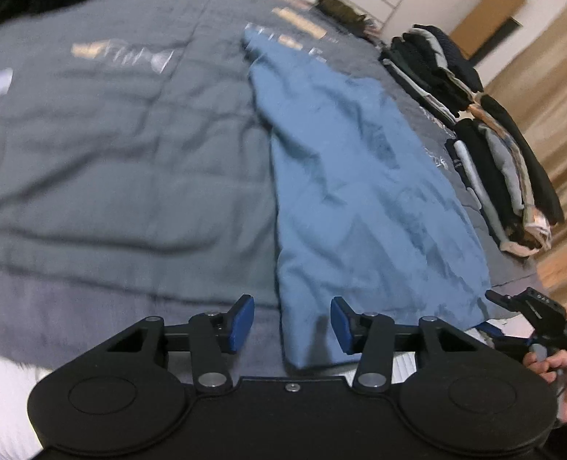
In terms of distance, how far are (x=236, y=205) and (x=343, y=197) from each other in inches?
3.34

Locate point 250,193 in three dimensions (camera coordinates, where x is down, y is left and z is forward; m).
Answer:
(-0.028, 0.025, 0.205)

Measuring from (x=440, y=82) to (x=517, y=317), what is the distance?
751mm

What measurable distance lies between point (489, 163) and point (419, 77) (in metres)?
0.464

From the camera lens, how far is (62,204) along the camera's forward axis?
0.426ft

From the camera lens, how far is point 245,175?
0.700ft

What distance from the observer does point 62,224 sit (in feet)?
0.414

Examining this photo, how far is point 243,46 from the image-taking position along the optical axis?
0.362 metres

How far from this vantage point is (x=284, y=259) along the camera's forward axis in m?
0.174

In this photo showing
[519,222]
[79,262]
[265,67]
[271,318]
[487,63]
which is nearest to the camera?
[79,262]

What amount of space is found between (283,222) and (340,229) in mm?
46

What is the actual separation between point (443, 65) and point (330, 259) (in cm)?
90.0

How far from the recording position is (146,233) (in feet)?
0.503

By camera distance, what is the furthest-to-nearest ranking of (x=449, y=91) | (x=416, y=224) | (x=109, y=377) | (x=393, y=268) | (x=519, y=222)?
1. (x=449, y=91)
2. (x=519, y=222)
3. (x=416, y=224)
4. (x=393, y=268)
5. (x=109, y=377)

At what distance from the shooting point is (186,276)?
0.160 metres

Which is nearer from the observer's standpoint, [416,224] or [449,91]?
[416,224]

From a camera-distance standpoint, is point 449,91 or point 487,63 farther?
point 487,63

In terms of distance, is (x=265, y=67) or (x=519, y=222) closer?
(x=265, y=67)

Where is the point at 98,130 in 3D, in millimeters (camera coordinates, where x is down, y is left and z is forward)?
(-77, 143, 164)

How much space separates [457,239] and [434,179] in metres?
0.116

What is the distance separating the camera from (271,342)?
16.8 centimetres

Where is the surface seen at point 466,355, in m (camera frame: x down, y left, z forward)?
(0.037, -0.054, 0.061)

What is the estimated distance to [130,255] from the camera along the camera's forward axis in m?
0.147
